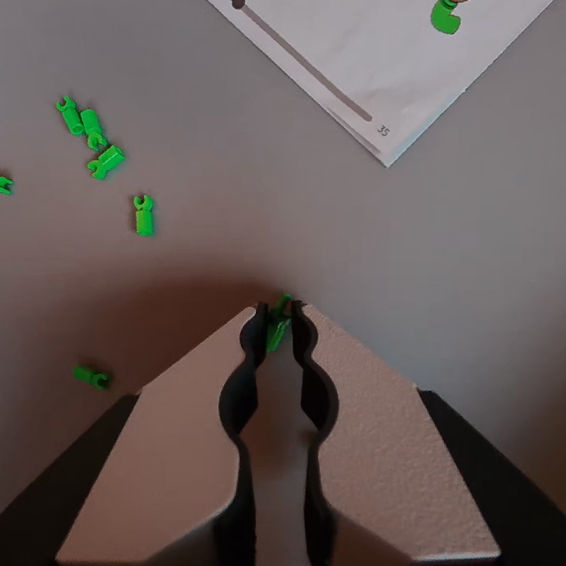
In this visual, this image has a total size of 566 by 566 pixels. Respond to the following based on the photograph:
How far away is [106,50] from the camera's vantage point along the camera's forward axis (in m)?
0.19

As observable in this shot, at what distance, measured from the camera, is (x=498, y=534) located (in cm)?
6.2

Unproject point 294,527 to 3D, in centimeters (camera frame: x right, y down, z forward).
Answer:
(0.4, 8.7, 14.6)

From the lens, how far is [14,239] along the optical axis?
190mm

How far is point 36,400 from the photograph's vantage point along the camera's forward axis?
178 mm

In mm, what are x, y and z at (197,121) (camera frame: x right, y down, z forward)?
(-32, -57, 176)

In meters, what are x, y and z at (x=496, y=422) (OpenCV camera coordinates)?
(0.068, 0.045, 0.136)

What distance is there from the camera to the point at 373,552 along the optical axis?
0.201ft

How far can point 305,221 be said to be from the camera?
16.1 cm

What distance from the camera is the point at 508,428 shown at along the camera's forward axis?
13.5 centimetres

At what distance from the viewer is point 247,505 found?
7.3 centimetres

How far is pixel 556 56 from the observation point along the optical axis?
14.7cm
